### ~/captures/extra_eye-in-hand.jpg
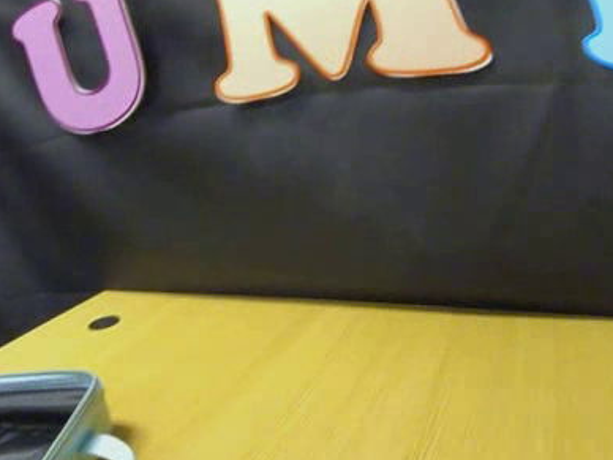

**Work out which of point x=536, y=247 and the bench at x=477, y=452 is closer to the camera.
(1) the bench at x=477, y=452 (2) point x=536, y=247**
1

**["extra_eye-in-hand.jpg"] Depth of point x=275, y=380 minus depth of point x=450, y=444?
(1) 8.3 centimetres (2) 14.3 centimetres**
2

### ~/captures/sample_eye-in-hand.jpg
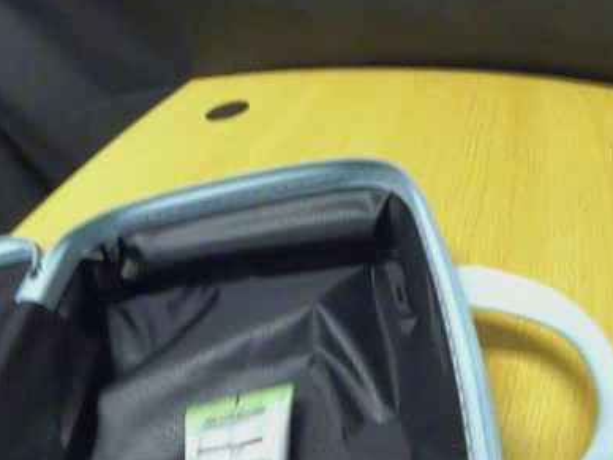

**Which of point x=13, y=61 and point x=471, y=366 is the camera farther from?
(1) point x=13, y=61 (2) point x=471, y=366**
1

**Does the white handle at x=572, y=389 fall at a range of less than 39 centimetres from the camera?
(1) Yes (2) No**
1

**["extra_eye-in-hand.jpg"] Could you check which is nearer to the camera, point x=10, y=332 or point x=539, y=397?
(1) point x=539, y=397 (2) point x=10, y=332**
1

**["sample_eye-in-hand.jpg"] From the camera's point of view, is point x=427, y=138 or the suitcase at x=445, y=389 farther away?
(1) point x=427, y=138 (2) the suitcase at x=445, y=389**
1

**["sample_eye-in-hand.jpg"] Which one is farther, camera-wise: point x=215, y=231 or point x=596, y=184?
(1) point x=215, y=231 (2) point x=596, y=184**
2

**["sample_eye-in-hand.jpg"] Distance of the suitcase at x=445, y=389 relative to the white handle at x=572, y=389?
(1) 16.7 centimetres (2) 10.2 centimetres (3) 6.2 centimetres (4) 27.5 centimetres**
2

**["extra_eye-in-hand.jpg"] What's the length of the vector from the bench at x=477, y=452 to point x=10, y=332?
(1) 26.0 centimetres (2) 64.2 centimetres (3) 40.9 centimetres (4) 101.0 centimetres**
4

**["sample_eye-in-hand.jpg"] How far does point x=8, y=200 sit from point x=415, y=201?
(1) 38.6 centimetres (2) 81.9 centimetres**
2

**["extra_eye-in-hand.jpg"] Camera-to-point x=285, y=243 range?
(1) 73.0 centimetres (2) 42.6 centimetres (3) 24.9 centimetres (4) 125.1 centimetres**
1

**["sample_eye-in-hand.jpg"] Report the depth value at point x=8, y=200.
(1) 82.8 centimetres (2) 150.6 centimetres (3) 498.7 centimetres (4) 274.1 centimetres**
1

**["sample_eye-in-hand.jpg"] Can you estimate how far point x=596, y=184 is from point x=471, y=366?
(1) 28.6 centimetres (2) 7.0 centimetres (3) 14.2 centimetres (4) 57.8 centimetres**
1

